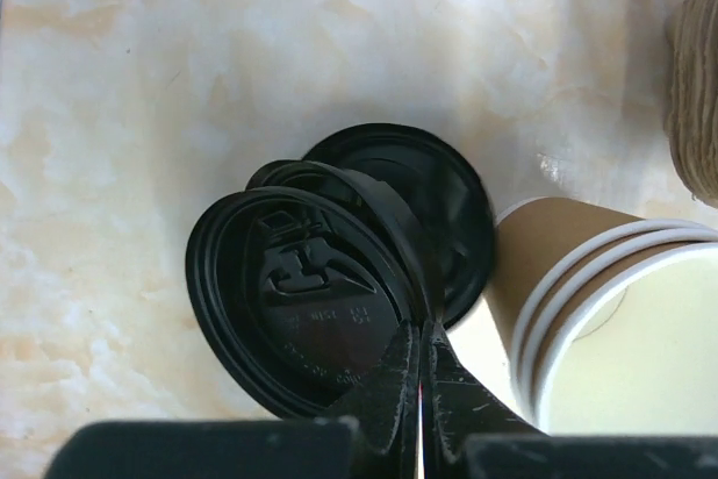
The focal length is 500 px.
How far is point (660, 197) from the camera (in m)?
0.251
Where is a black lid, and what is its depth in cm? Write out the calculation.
Position in the image: (394, 152)
Edges: (356, 126), (487, 280)
Apparent span = √((487 − 356)² + (280 − 126)²) = 202 px
Actual span ≈ 8.2 cm
Depth = focal length × actual span ÷ apparent span = 500 × 8.2 ÷ 202 = 20.3 cm
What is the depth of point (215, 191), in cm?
21.7
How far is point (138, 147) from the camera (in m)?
0.206
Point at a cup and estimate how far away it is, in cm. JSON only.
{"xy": [661, 321], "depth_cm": 20.3}
